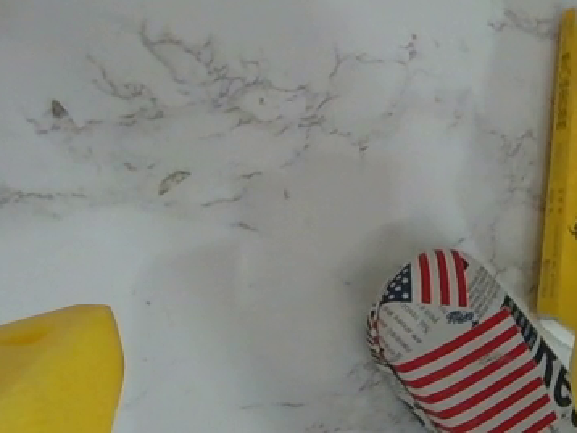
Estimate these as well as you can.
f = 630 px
The estimated depth of the spot at pixel (473, 296) from the camera is 25.9 cm.
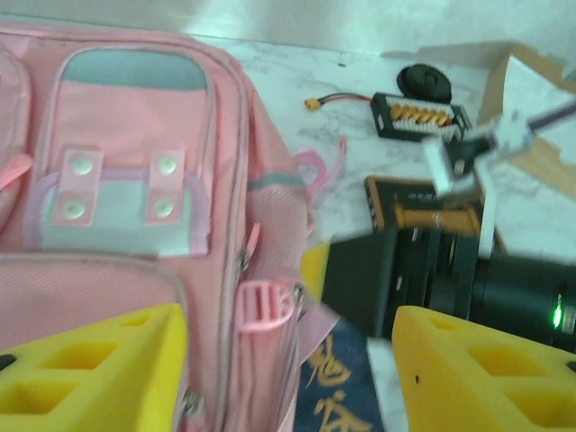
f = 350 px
The estimated depth of the spot at pixel (527, 88) from the camera is 55.9 cm.
